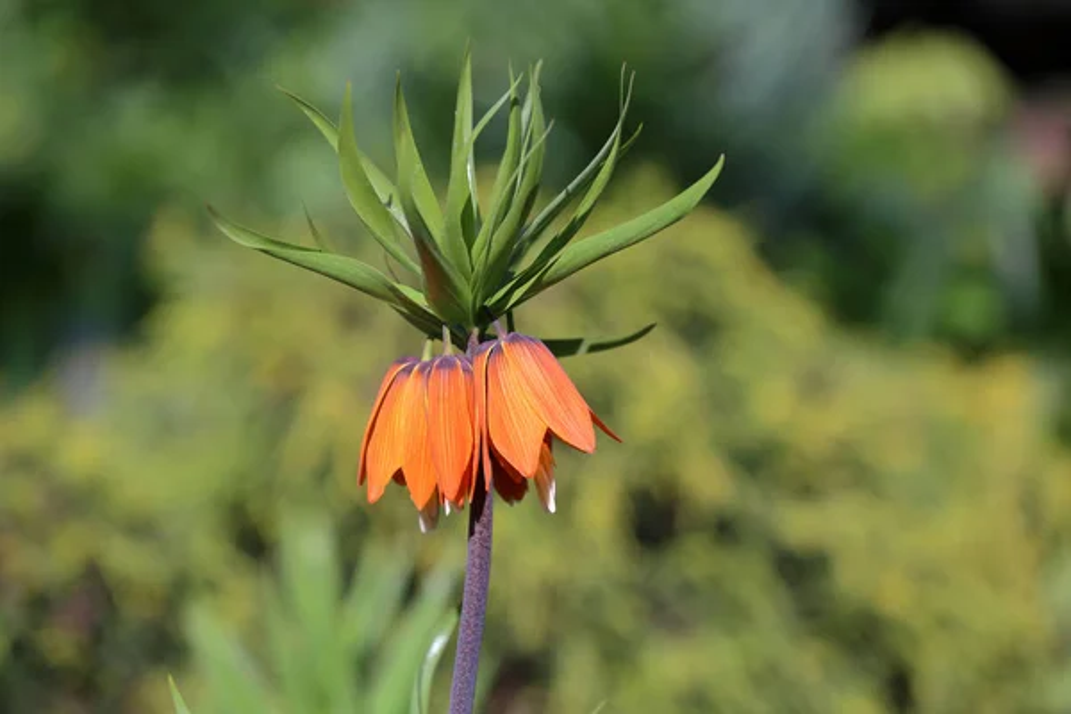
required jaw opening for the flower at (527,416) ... 4 cm.
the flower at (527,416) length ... 6 cm.
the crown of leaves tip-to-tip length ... 16 cm.
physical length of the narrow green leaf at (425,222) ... 8 cm.
